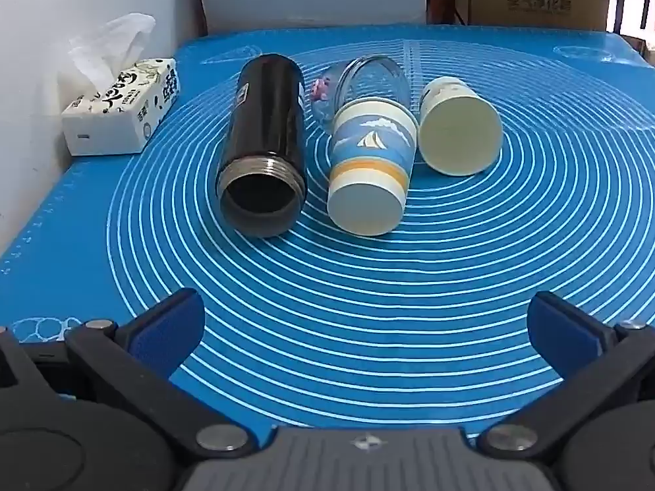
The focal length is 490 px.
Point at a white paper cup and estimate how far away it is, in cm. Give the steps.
Position in the image: (460, 128)
Opposite edges: (420, 125), (502, 127)
Size in pixels = sqrt((502 - 420)**2 + (127 - 125)**2) = 82 px
True size ~ 6.6 cm
Depth = focal length * true size / size in pixels = 490 * 6.6 / 82 = 39.4 cm
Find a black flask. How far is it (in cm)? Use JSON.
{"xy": [262, 161], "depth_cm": 32.6}
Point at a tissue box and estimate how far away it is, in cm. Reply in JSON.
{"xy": [120, 119], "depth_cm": 43.1}
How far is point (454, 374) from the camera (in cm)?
25.1
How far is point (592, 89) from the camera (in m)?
0.53
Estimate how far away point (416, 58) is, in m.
0.62
